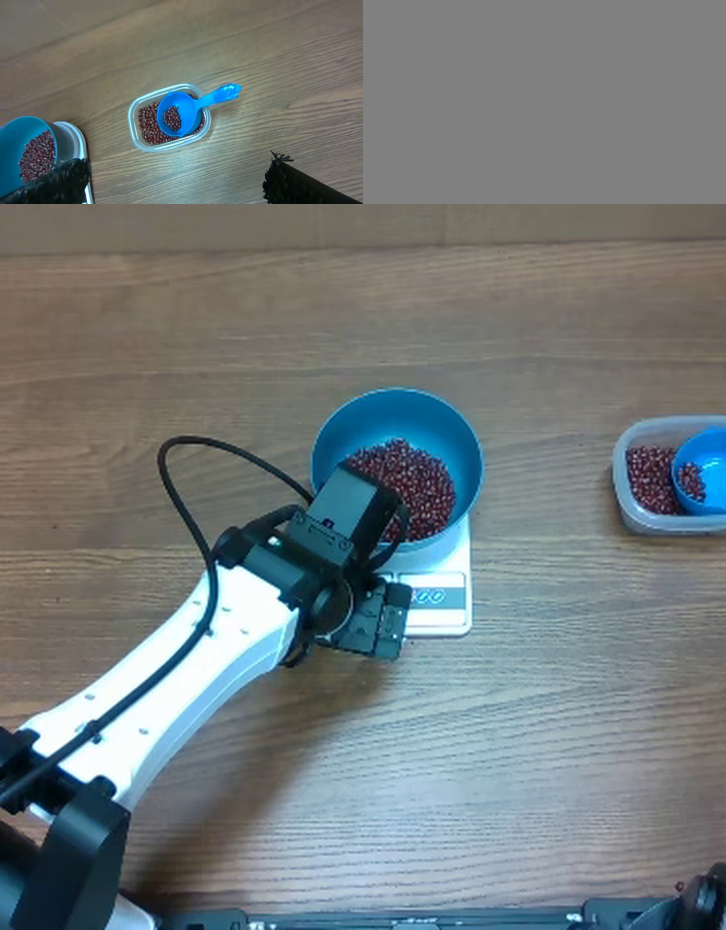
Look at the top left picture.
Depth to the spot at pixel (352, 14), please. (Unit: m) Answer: 0.410m.
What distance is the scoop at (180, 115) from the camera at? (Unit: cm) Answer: 40.2cm.
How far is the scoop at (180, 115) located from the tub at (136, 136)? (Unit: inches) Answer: 4.1in.
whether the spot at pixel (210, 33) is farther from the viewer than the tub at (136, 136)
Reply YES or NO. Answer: YES.
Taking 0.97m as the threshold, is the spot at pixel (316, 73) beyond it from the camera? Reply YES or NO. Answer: NO.
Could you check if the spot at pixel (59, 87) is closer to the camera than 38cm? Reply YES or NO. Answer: NO.
